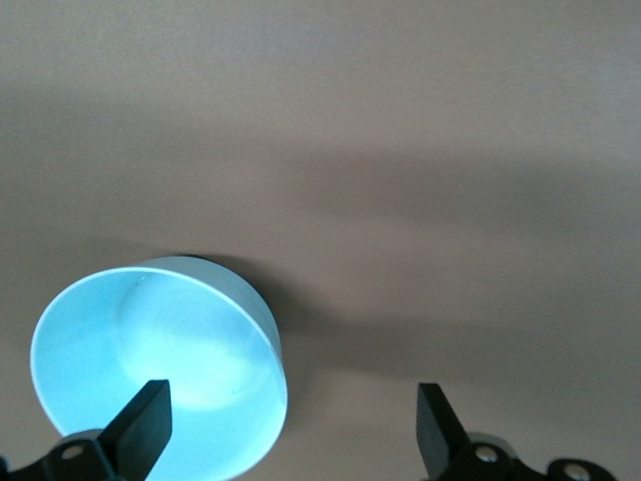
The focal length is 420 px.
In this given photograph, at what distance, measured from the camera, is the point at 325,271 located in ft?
0.721

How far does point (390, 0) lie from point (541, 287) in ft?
0.515

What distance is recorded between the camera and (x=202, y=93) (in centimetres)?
19.7

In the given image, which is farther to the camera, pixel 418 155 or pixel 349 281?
pixel 349 281

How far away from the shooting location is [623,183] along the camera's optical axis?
0.195 m

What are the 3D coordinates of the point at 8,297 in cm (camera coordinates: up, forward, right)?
(-3.2, 24.0, -17.7)

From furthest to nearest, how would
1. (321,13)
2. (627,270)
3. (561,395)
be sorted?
(561,395)
(627,270)
(321,13)

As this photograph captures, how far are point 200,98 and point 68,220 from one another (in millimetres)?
98

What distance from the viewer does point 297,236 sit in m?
0.215

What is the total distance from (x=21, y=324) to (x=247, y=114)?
0.183 metres

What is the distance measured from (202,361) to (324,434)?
86 mm

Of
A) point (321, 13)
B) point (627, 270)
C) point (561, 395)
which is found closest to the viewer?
point (321, 13)

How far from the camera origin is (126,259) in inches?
8.89

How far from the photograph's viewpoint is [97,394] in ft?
0.743

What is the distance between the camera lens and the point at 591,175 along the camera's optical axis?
0.642 feet

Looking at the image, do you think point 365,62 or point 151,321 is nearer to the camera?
point 365,62

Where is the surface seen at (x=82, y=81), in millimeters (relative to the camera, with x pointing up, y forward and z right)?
(76, 199, -113)

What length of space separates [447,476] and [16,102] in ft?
0.788

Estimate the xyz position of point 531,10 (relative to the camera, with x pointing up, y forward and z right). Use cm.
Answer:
(9.8, 17.6, 9.0)

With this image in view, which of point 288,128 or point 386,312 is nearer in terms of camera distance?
point 288,128

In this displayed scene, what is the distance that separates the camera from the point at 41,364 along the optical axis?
197mm

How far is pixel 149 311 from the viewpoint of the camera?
0.230 meters

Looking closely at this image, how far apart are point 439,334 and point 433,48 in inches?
5.63
